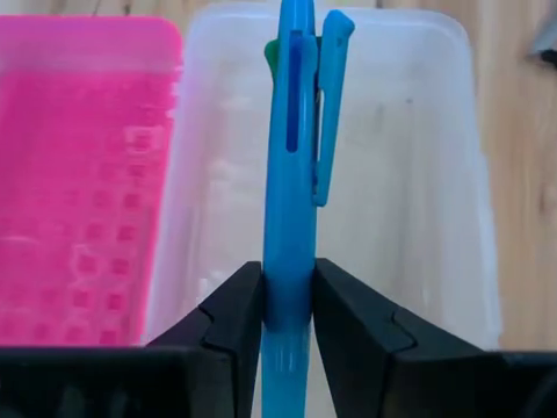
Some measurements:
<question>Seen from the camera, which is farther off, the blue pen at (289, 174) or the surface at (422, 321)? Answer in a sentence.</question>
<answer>I'd go with the blue pen at (289, 174).</answer>
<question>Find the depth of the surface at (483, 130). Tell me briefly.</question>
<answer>Close to 8.1 inches.</answer>
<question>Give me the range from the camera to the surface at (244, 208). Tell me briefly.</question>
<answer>About 7.5 inches from the camera.</answer>
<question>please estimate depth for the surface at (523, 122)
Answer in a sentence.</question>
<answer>It's about 8.2 inches away.</answer>
